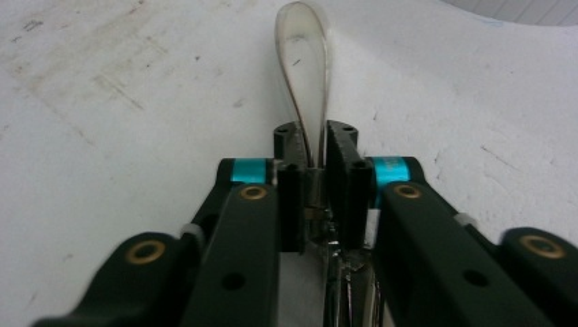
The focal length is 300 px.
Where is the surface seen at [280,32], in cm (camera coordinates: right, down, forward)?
(-0.3, -6.0, 13.4)

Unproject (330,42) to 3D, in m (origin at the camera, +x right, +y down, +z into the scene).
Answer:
(0.019, -0.054, 0.132)

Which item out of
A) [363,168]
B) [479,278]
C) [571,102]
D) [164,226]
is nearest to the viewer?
[479,278]

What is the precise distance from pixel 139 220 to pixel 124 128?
0.04 metres

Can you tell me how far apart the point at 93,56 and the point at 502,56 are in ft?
0.59

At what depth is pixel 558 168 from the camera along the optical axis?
109mm

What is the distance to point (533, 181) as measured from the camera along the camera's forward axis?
0.11 meters

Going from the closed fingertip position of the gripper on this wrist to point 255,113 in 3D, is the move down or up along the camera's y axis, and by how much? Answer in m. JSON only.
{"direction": "up", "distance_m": 0.028}

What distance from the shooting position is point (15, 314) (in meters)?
0.09

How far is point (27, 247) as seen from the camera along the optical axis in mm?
96

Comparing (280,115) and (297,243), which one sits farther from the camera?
(280,115)

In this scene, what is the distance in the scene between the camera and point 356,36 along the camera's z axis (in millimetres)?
134

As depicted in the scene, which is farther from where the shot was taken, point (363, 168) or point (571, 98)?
point (571, 98)

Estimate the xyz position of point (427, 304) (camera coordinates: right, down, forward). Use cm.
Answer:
(2.4, 2.4, 5.1)

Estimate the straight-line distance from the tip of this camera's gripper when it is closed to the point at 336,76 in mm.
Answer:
48

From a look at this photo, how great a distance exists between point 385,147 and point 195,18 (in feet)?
0.34

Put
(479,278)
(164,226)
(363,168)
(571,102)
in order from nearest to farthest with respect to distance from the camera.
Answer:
(479,278)
(363,168)
(164,226)
(571,102)

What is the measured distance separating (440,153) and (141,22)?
0.470 ft

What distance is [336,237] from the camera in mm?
85

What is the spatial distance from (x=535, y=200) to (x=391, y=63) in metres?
0.07

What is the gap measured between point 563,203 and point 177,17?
174 mm

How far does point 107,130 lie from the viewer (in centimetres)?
11.4

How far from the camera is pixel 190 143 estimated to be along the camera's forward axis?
11.1 centimetres

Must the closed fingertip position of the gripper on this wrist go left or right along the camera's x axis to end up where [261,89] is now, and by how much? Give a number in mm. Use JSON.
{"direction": "left", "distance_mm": 20}

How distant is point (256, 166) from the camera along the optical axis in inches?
3.21

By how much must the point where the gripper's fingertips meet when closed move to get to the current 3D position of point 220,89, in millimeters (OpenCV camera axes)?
(-37, -39, 9)

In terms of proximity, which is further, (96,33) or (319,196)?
(96,33)
